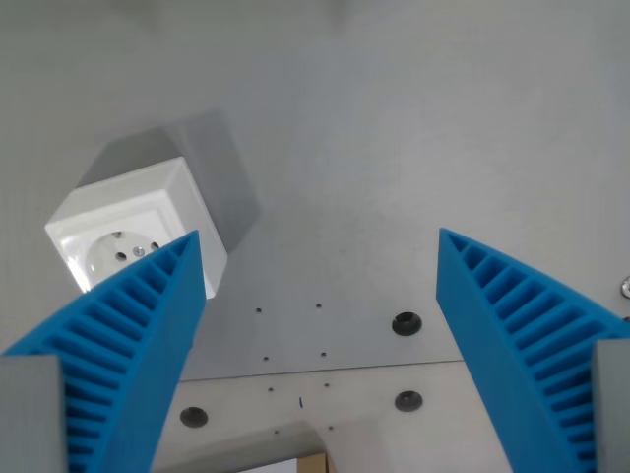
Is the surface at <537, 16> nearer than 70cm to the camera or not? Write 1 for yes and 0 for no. 1
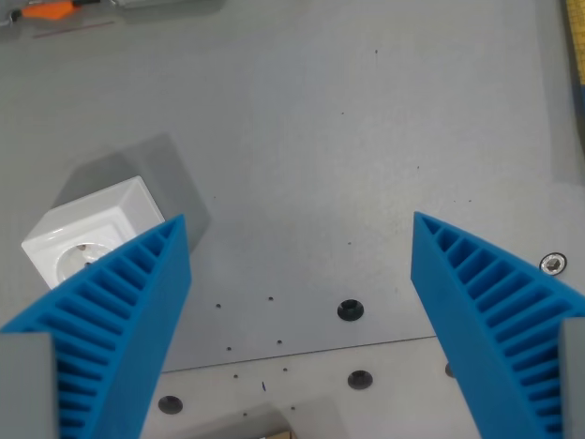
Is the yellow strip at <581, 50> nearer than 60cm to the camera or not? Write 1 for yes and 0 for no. 1
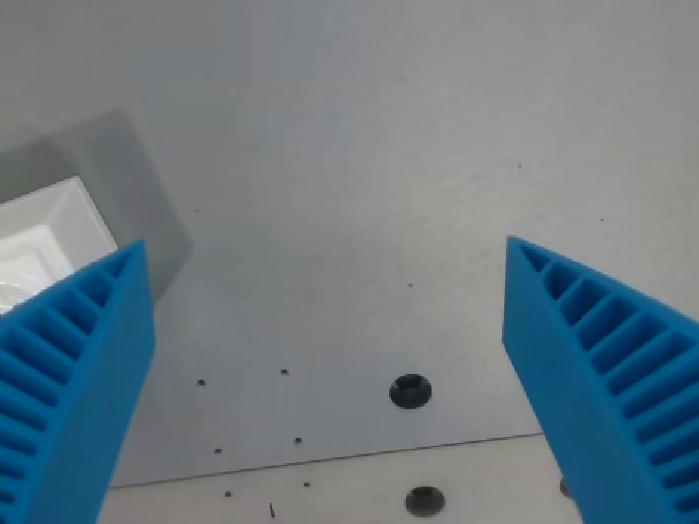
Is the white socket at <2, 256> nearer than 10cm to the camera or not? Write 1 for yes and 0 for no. 0
